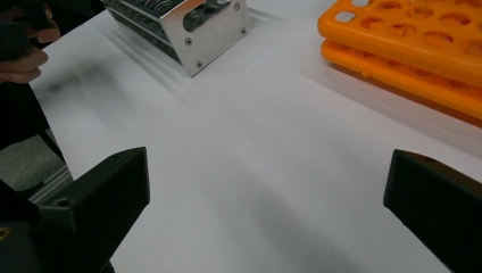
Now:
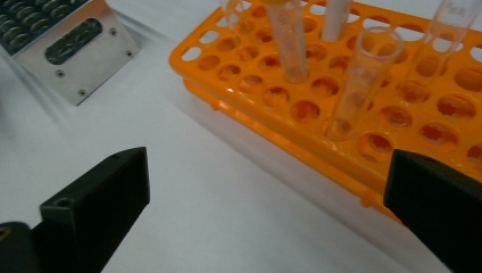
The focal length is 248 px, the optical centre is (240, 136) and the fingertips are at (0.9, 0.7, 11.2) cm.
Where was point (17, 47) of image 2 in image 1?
[163, 11]
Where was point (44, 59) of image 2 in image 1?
[182, 25]
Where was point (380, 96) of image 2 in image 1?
out of view
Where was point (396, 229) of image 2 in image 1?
out of view
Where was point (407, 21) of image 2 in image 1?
out of view
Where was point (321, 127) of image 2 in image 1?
out of view
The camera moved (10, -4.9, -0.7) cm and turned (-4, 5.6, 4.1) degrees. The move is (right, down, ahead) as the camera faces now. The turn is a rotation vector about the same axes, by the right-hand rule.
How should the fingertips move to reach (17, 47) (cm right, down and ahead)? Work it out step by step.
Match in image 1: (163, 11)
Lens distortion: small
Corrected for the turn = (163, 11) rotated by (4, -5.6, -4.1) degrees = (122, -10)
Disparity in x = 122 - 17 = 105 px
Pixels from centre = 122 - 240 = -118 px
Depth = (focal length * move right - pixels from centre * move ahead) / disparity = (248 * 10 - (-118) * (-0.7)) / 105 = (2480 - 82.6) / 105 = 2397.4 / 105 = 22.8 cm
Right of the camera ≈ -20.7 cm
Down from the camera ≈ -8.3 cm
From the fingertips = (right, down, depth) - fingertips = (-20.7, -8.3, 22.8) - (0.9, 0.7, 11.2) = (-21.6, -9.0, 11.6) cm
Between the fingers? no
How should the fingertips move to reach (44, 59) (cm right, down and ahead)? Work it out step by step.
Match in image 1: (182, 25)
Lens distortion: small
Corrected for the turn = (182, 25) rotated by (4, -5.6, -4.1) degrees = (144, 5)
Disparity in x = 144 - 44 = 100 px
Pixels from centre = 144 - 240 = -96 px
Depth = (focal length * move right - pixels from centre * move ahead) / disparity = (248 * 10 - (-96) * (-0.7)) / 100 = (2480 - 67.2) / 100 = 2412.8 / 100 = 24.1 cm
Right of the camera ≈ -19.3 cm
Down from the camera ≈ -7.5 cm
From the fingertips = (right, down, depth) - fingertips = (-19.3, -7.5, 24.1) - (0.9, 0.7, 11.2) = (-20.2, -8.2, 12.9) cm
Between the fingers? no
